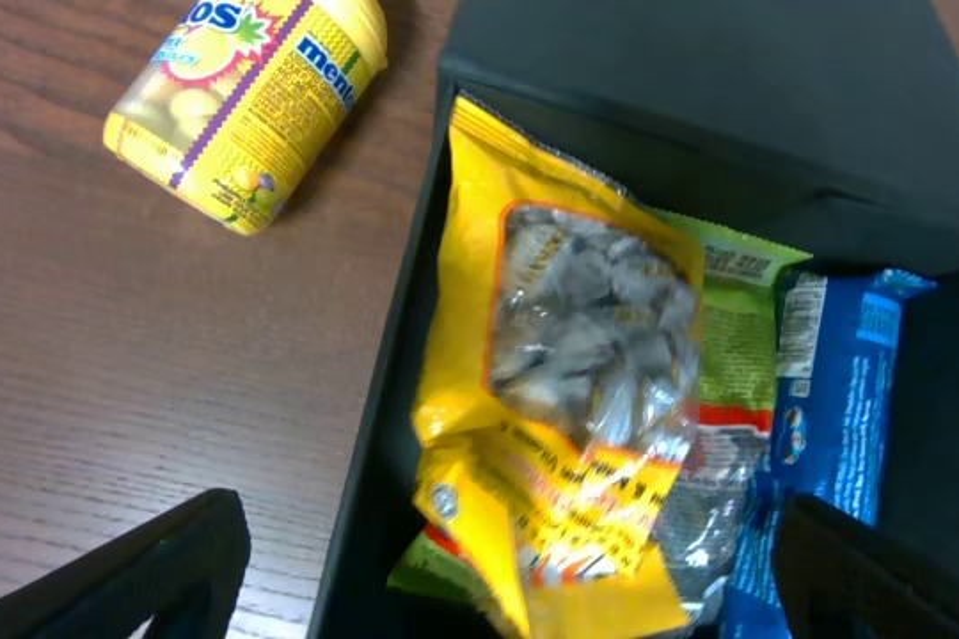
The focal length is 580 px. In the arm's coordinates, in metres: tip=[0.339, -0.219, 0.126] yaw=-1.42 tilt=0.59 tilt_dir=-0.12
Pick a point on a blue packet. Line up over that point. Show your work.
Blue packet: pixel (842, 311)
Going straight down, the gripper lands at: (460, 470)
Offset right in the image: about 0.141 m
Offset up in the image: about 0.050 m
Image right, in the arm's axes = (cos(yaw), sin(yaw)) = (cos(-1.42), sin(-1.42)) = (0.150, -0.989)
Image up, in the arm's axes = (-sin(yaw), cos(yaw)) = (0.989, 0.150)
Move = offset right * image right + offset up * image up = 0.141 * (0.150, -0.989) + 0.050 * (0.989, 0.150) = (0.071, -0.132) m
Goal = tip + move = (0.339, -0.219) + (0.071, -0.132) = (0.410, -0.351) m
Length of the move = sqrt(0.071^2 + (-0.132)^2) = 0.150 m
Lined up to begin with (within 0.02 m)? 0.150 >= 0.02, so no
